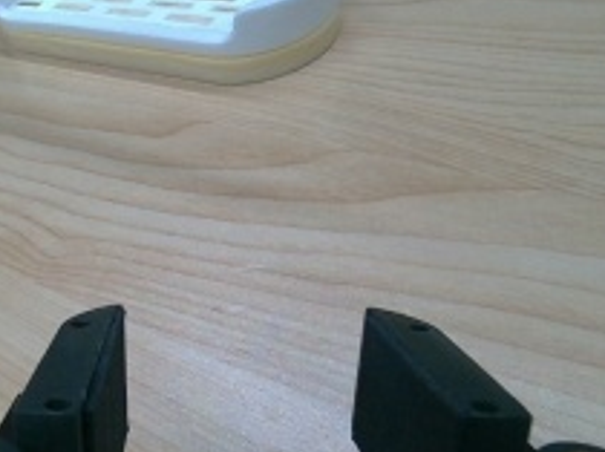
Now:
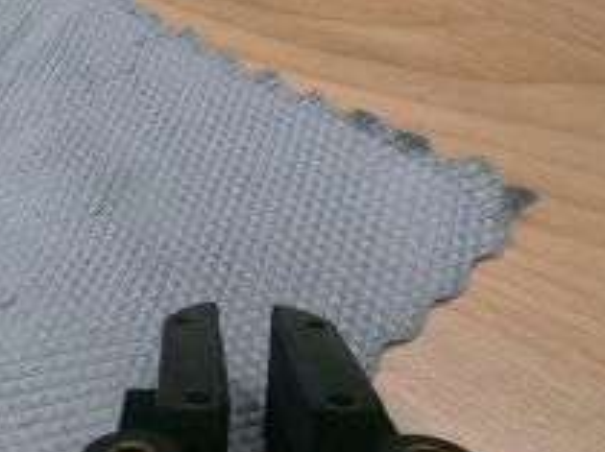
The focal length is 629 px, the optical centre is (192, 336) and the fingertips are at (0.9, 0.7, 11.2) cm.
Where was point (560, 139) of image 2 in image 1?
[409, 243]
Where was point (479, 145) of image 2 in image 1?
[342, 257]
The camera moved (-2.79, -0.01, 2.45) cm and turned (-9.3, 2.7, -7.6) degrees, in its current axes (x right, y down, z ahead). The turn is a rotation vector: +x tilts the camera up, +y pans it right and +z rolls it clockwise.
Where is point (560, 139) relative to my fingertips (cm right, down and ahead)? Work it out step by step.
Same point in image 1: (409, 243)
Lens distortion: small
With the camera's turn undone = (409, 243) rotated by (9.3, -2.7, 7.6) degrees = (400, 166)
Parallax in x = 400 - 560 = -160 px
Pixels from centre = 400 - 192 = 208 px
Depth = (focal length × move right - pixels from centre × move ahead) / parallax = (629 × (-2.79) - 208 × 2.45) / (-160) = (-1754.91 - 509.6) / (-160) = -2264.51 / (-160) = 14.2 cm
Right of the camera = (x - centre x) × depth / focal length = (560 - 192) × 14.2 / 629 = 8.3 cm
Down from the camera = (y - centre y) × depth / focal length = (139 - 336) × 14.2 / 629 = -4.4 cm
Offset = (right, down, depth) - fingertips = (8.3, -4.4, 14.2) - (0.9, 0.7, 11.2) = (7.4, -5.1, 3.0) cm
Is that point where the fingertips would close? no
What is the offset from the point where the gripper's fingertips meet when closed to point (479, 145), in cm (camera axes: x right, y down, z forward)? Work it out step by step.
Same point in image 1: (342, 257)
Lens distortion: small
With the camera's turn undone = (342, 257) rotated by (9.3, -2.7, 7.6) degrees = (331, 171)
Parallax in x = 331 - 479 = -148 px
Pixels from centre = 331 - 192 = 139 px
Depth = (focal length × move right - pixels from centre × move ahead) / parallax = (629 × (-2.79) - 139 × 2.45) / (-148) = (-1754.91 - 340.55) / (-148) = -2095.46 / (-148) = 14.2 cm
Right of the camera = (x - centre x) × depth / focal length = (479 - 192) × 14.2 / 629 = 6.5 cm
Down from the camera = (y - centre y) × depth / focal length = (145 - 336) × 14.2 / 629 = -4.3 cm
Offset = (right, down, depth) - fingertips = (6.5, -4.3, 14.2) - (0.9, 0.7, 11.2) = (5.6, -5.0, 3.0) cm
Is that point where the fingertips would close? no
